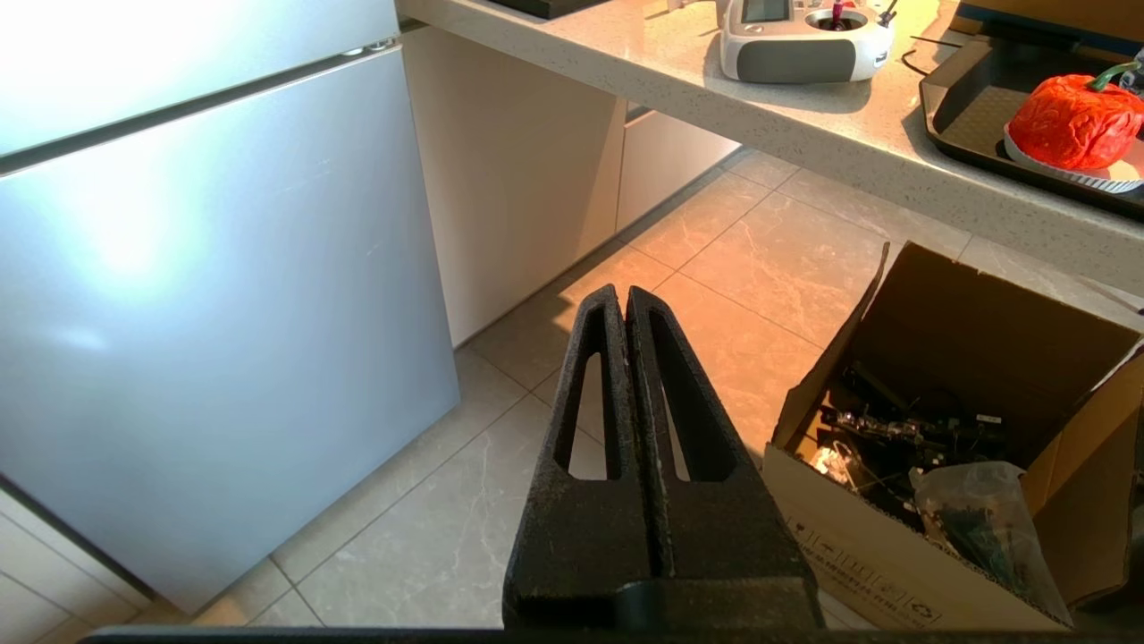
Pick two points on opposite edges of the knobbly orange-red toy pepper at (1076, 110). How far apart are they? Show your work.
True span ≈ 7.2 cm
Endpoints: (1070, 75), (1088, 168)
Apparent span = √((1088 - 1070)² + (168 - 75)²) = 95 px
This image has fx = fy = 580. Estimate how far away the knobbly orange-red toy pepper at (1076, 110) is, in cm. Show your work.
Depth = focal length × true span / apparent span = 580 × 7.2 / 95 = 44.0 cm
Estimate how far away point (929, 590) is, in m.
0.799
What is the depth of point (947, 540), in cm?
81.4
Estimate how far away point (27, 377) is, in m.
0.589
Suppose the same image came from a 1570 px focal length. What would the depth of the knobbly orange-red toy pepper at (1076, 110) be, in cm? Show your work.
Depth = focal length × true span / apparent span = 1570 × 7.2 / 95 = 119.0 cm
